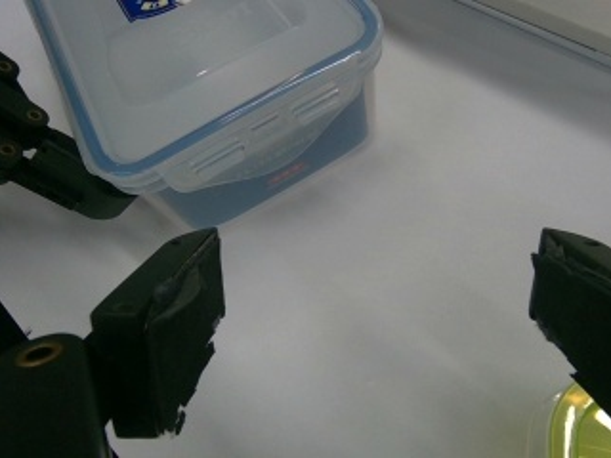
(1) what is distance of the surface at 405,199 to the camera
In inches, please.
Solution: About 8.0 inches
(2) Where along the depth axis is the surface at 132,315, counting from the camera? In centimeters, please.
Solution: About 6.6 centimeters
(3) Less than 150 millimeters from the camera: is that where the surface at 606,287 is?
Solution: Yes
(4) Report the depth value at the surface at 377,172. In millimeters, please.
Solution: About 212 millimeters
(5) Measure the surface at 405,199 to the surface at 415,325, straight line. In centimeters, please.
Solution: About 6.2 centimeters
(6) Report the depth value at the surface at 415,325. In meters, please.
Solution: About 0.178 meters
